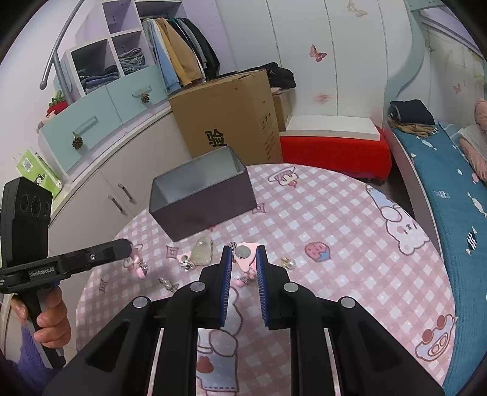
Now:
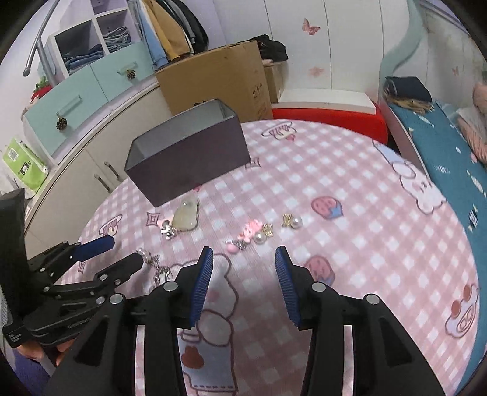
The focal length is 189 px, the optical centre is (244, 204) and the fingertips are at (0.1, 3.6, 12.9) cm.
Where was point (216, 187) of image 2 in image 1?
[227, 229]
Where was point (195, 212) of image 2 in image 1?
[210, 250]
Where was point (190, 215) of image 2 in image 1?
[205, 253]
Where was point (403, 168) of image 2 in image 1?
[391, 212]
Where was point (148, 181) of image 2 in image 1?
[169, 221]
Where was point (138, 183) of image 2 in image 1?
[160, 222]
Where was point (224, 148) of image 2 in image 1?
[235, 197]
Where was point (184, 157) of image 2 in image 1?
[201, 203]
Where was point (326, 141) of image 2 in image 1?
[323, 187]
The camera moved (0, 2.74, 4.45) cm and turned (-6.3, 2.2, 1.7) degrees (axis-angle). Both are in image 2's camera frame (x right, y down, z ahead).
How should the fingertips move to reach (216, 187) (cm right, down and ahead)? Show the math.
Same point in image 1: (227, 229)
Lens distortion: small
Without the rotation = (227, 229) rotated by (6.3, -2.2, -1.7) degrees = (220, 209)
Parallax in y = 209 - 187 = 22 px
Pixels from centre = 209 - 204 = 5 px
Depth = (focal length * move down - pixels from centre * move ahead) / parallax = (189 * 2.74 - 5 * 4.45) / 22 = (517.86 - 22.25) / 22 = 495.61 / 22 = 22.5 cm
Right of the camera = (x - centre x) * depth / focal length = (216 - 244) * 22.5 / 189 = -3.3 cm
Down from the camera = (y - centre y) * depth / focal length = (187 - 204) * 22.5 / 189 = -2.0 cm
From the fingertips = (right, down, depth) - fingertips = (-3.3, -2.0, 22.5) - (0.1, 3.6, 12.9) = (-3.4, -5.6, 9.6) cm
Would closing now pinch that exact spot? no
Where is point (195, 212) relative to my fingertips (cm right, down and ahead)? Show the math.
Same point in image 1: (210, 250)
Lens distortion: too large to triangulate
Depth ~ 20.0 cm
Right of the camera = (x - centre x) * depth / focal length = (195 - 244) * 20.0 / 189 = -5.2 cm
Down from the camera = (y - centre y) * depth / focal length = (212 - 204) * 20.0 / 189 = 0.8 cm
From the fingertips = (right, down, depth) - fingertips = (-5.2, 0.8, 20.0) - (0.1, 3.6, 12.9) = (-5.3, -2.8, 7.1) cm
Would closing now pinch that exact spot? no
